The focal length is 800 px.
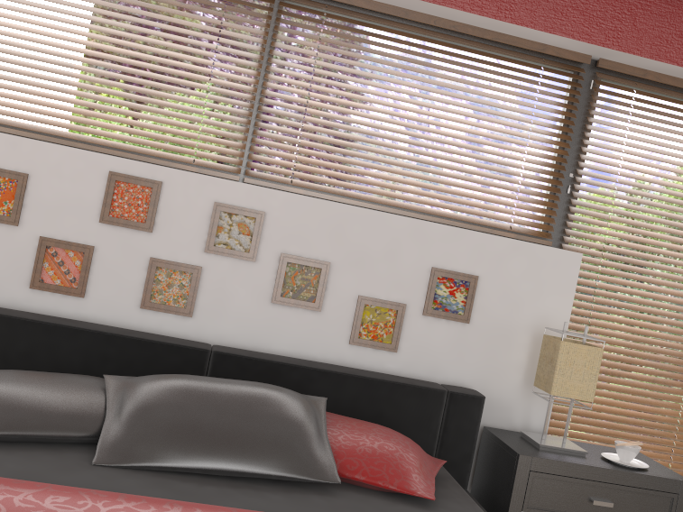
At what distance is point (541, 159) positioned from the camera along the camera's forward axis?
3666mm

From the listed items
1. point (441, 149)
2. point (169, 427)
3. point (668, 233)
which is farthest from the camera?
point (668, 233)

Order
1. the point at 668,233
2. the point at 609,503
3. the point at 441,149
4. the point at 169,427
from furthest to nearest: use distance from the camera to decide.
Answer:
the point at 668,233 > the point at 441,149 > the point at 609,503 > the point at 169,427

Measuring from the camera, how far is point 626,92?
3.71 m

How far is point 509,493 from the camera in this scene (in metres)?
2.91

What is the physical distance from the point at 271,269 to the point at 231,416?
87cm

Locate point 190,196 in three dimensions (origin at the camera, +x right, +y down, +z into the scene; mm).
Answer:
(-583, -229, 3103)

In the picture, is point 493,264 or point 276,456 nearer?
point 276,456

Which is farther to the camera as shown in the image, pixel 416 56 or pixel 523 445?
pixel 416 56

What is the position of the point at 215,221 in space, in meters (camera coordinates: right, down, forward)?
(-0.49, -0.14, 3.11)

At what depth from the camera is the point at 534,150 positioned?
366 centimetres

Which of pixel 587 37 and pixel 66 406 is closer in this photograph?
pixel 66 406

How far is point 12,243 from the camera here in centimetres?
301

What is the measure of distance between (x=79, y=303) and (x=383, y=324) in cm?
118

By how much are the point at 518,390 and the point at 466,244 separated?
0.65 m

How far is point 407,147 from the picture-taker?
11.5ft

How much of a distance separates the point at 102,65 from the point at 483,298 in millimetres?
1839

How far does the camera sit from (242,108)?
345 cm

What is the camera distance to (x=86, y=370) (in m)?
2.89

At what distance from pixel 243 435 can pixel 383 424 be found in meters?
0.84

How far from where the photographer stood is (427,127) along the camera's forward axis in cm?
353

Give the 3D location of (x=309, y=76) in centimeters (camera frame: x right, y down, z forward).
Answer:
(-14, -78, 344)

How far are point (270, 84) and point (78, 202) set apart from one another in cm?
95
